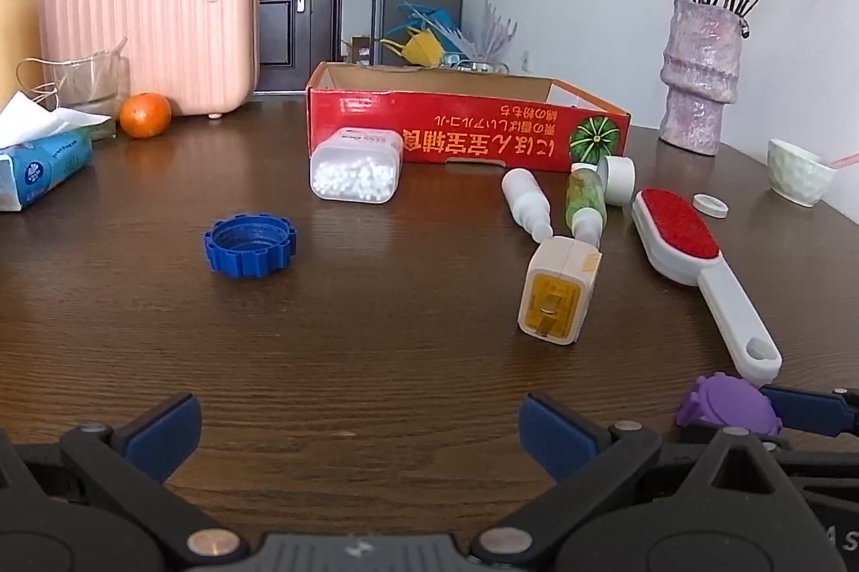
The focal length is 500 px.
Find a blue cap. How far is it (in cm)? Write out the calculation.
Location: (255, 249)
Edge pixels: (204, 247), (295, 244)
Apparent size = sqrt((295 - 204)^2 + (247 - 244)^2) = 91 px
True size ≈ 5.2 cm
Distance = focal length * true size / apparent size = 500 * 5.2 / 91 = 28.6 cm
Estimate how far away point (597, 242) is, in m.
0.304
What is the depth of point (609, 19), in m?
1.202
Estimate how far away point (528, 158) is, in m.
0.465
